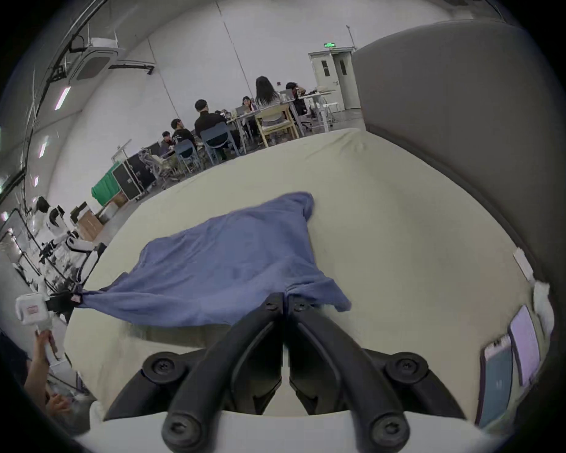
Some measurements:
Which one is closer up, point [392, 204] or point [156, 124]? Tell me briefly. Point [392, 204], it seems.
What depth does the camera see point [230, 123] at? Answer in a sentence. Point [230, 123] sits about 2.95 m away.
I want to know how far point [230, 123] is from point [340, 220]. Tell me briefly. About 3.45 m apart.
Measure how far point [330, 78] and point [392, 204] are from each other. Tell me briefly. Close to 6.04 m.
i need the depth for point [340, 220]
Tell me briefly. Somewhere near 0.41 m.
